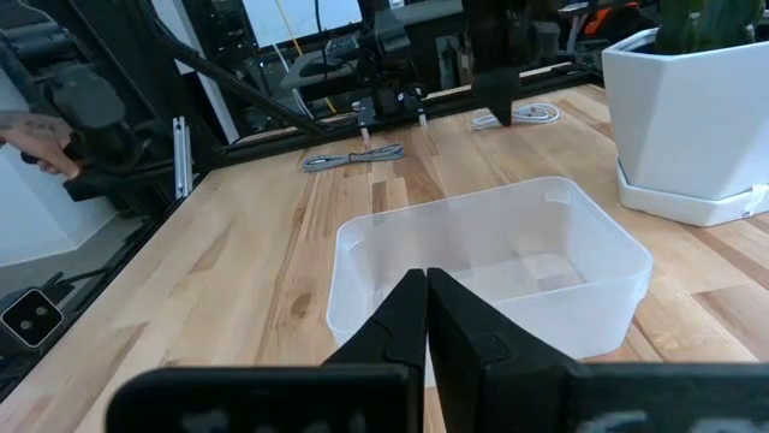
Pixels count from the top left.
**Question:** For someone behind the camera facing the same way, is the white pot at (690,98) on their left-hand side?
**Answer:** no

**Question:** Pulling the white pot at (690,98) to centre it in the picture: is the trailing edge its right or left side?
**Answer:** right

